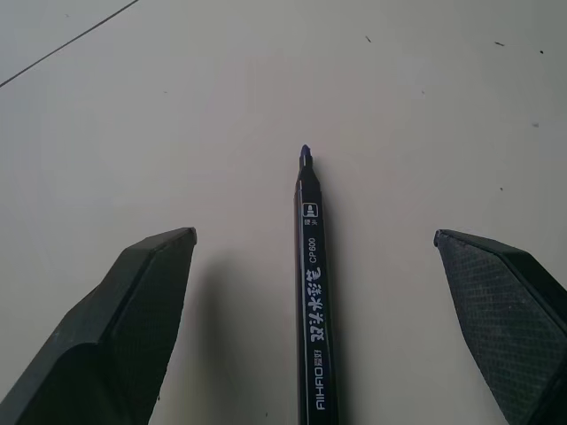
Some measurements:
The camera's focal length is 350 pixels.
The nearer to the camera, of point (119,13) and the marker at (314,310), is the marker at (314,310).
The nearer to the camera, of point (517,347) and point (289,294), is point (517,347).
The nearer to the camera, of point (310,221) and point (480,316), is point (480,316).
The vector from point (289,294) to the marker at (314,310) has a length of 13 mm.
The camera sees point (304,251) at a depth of 107 mm.
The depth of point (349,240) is 120 mm.
